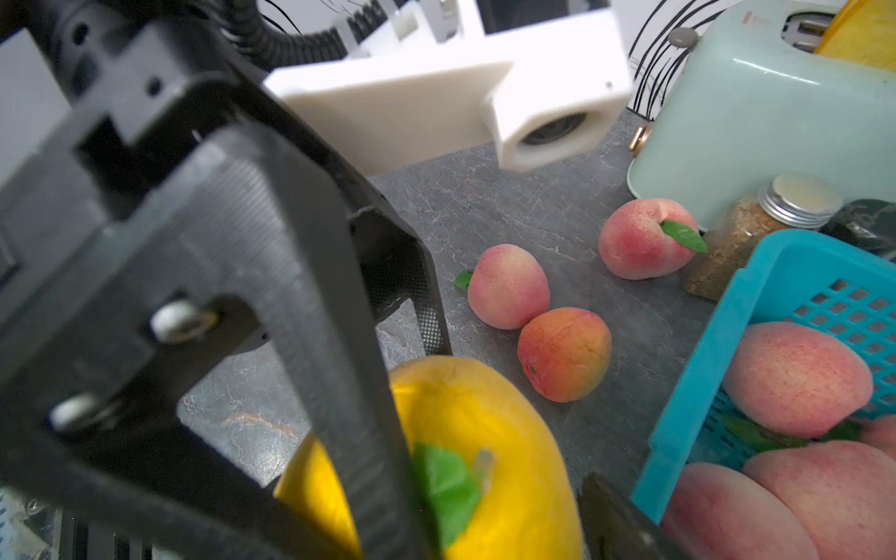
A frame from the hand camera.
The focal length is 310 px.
| the teal basket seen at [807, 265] camera range | 0.221 metres |
| lateral correction for the green leaf seen at [676, 230] | right 0.211 metres |
| the teal basket offset from gripper (L/R) | right 0.260 metres |
| the orange peach seen at [564, 346] lateral side vs the fingertips | right |
| fingertip plane to the orange peach seen at [564, 346] | 0.125 metres |
